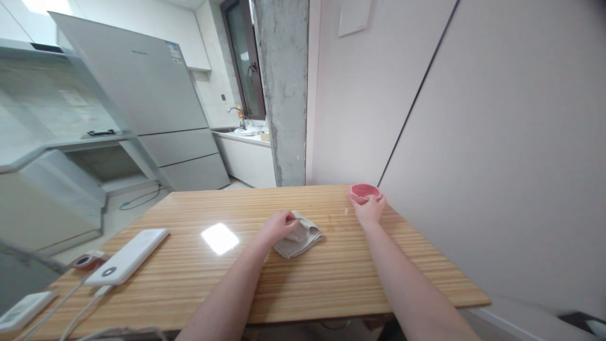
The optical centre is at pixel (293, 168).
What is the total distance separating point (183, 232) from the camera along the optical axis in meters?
0.448

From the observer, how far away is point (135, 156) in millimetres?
1617

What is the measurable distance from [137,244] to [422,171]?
0.929 meters

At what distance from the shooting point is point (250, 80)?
5.874 feet

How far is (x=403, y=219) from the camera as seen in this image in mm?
470

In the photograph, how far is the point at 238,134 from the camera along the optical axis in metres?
1.335

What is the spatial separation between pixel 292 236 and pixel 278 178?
667 mm

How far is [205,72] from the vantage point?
1903 mm

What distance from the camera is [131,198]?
1.779m

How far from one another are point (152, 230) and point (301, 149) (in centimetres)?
67.0

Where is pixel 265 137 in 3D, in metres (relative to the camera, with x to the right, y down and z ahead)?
(-0.208, -0.308, 1.097)

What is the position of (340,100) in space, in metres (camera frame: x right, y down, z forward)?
(0.193, -0.370, 0.602)

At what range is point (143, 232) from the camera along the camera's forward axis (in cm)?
42.4

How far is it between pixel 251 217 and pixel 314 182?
0.517m

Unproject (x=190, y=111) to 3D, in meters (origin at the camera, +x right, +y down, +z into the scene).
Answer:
(-0.876, -0.645, 1.247)

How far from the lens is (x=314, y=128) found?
2.316 feet
